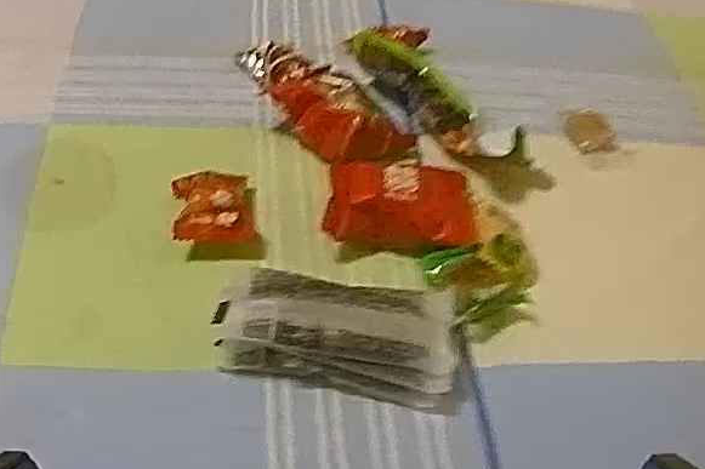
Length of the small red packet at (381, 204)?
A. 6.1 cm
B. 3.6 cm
A. 6.1 cm

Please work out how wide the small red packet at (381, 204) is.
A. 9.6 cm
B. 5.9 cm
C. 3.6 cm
C. 3.6 cm

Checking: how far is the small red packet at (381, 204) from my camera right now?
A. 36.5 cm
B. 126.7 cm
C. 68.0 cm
A. 36.5 cm

